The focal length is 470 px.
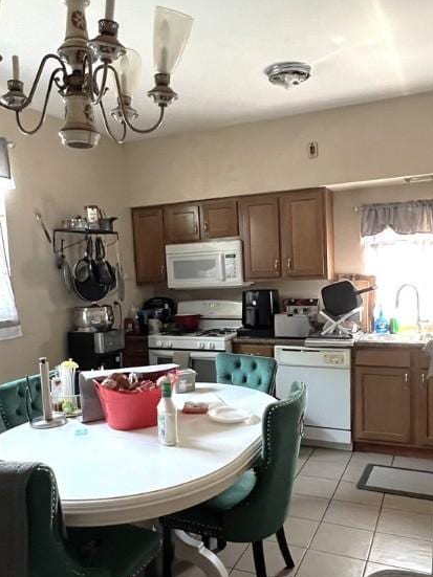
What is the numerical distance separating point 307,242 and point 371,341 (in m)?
0.98

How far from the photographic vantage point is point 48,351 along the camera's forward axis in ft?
11.8

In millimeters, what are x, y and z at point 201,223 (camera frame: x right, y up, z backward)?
(-133, 583, -4323)

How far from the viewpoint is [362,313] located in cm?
404

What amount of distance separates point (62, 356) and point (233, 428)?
7.11 feet

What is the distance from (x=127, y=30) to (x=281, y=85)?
3.66 ft

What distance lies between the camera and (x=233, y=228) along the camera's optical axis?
13.7 feet

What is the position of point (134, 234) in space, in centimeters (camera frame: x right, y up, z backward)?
(-79, 52, -462)

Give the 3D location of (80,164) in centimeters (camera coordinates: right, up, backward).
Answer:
(-114, 103, -400)

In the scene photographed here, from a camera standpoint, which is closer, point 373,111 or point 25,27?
point 25,27

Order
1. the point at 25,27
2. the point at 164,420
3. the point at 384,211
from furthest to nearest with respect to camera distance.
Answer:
the point at 384,211 > the point at 25,27 > the point at 164,420

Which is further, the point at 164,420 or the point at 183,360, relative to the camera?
the point at 183,360

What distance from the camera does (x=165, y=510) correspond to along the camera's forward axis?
4.80 feet

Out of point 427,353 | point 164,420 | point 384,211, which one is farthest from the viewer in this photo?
point 384,211

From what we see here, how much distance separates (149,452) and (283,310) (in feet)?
8.77

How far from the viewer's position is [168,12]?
1.59m

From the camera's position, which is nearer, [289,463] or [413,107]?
[289,463]

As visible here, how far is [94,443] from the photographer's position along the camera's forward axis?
1872 millimetres

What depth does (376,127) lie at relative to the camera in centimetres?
366

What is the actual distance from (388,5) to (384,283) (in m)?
2.25

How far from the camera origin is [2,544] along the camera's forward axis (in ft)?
4.42

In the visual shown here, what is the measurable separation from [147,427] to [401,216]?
287cm

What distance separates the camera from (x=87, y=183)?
4.09 meters
